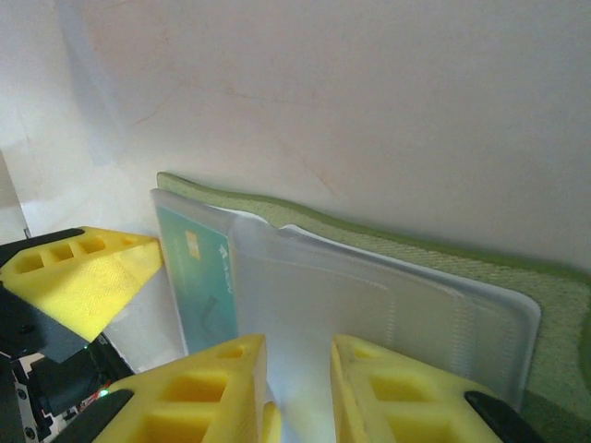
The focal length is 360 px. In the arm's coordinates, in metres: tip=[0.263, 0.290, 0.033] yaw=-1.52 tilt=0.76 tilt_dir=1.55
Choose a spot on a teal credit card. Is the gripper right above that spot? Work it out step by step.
Teal credit card: pixel (196, 249)
Spot straight below the gripper: (337, 321)
Offset right in the image ≈ -0.066 m
Offset up in the image ≈ 0.001 m
Image right, in the arm's axes = (cos(yaw), sin(yaw)) = (cos(-1.52), sin(-1.52)) = (0.051, -0.999)
Image up, in the arm's axes = (-sin(yaw), cos(yaw)) = (0.999, 0.051)
Move = offset right * image right + offset up * image up = -0.066 * (0.051, -0.999) + 0.001 * (0.999, 0.051) = (-0.002, 0.066) m
Target = tip + move = (0.263, 0.290) + (-0.002, 0.066) = (0.261, 0.356) m
Distance to move = sqrt((-0.002)^2 + 0.066^2) = 0.066 m
Lined up (within 0.02 m)? 0.066 >= 0.02, so no
